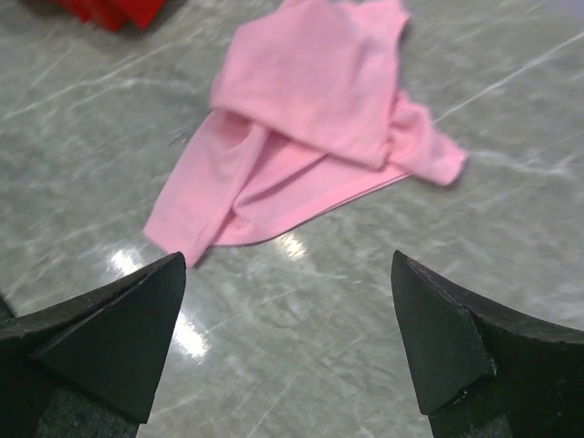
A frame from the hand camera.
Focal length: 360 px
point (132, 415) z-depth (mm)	103
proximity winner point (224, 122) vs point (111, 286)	point (111, 286)
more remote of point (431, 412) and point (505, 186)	point (505, 186)
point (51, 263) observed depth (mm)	386
